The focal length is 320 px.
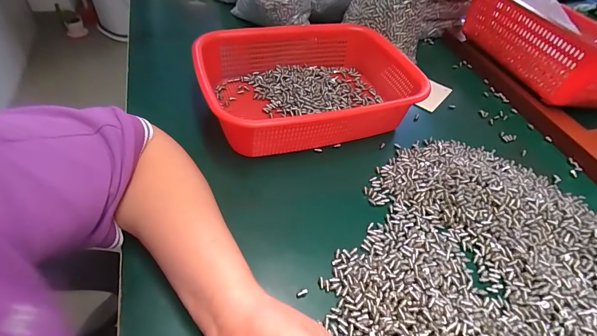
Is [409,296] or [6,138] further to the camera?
[409,296]

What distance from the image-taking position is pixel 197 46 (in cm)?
42.7

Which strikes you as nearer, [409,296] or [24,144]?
[24,144]

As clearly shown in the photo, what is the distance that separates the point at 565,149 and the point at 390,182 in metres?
0.287

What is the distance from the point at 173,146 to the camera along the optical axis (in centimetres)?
31.9

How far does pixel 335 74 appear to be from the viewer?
0.540m

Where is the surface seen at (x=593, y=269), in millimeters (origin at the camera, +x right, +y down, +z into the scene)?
(303, 104, 328)

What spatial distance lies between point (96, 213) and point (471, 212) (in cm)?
36.7

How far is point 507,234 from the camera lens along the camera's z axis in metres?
0.341

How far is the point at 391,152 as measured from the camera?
0.434 metres

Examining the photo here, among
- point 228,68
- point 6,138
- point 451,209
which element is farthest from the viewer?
point 228,68

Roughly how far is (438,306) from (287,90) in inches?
13.51

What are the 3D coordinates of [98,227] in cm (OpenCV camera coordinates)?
(-15.9, 4.7, 25.5)

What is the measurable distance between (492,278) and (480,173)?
4.81 inches

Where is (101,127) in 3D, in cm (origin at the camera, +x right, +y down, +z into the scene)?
(-15.9, -3.3, 25.8)

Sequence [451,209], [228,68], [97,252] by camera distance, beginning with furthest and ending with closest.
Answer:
[228,68], [97,252], [451,209]

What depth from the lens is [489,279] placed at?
1.043 feet

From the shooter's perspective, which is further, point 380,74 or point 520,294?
point 380,74

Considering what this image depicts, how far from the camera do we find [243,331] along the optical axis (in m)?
0.203

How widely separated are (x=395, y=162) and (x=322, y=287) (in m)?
0.197

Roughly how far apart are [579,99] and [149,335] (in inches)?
25.14

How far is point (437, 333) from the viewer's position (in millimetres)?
265

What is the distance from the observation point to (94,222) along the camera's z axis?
0.246 metres
